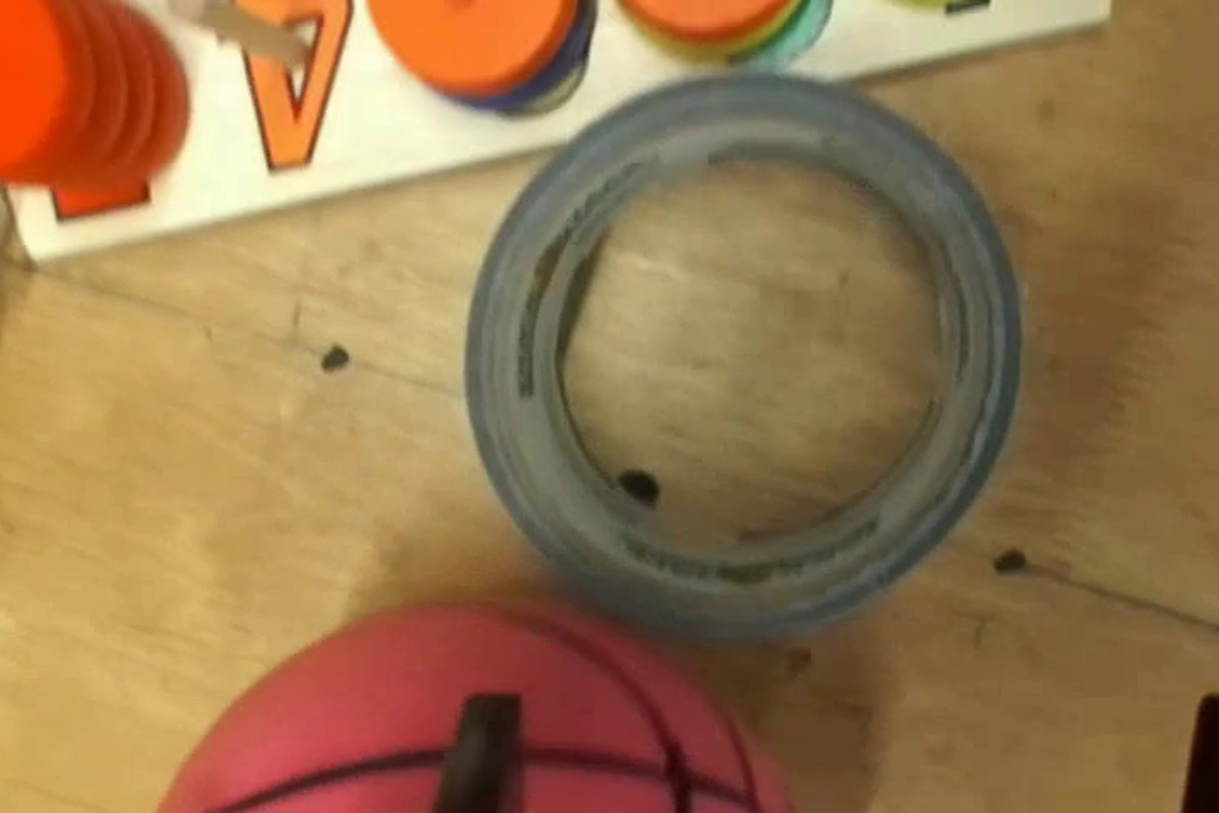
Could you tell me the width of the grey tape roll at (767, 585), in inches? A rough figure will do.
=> I'd put it at 4in.
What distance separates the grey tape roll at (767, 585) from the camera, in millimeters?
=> Estimated at 218mm.
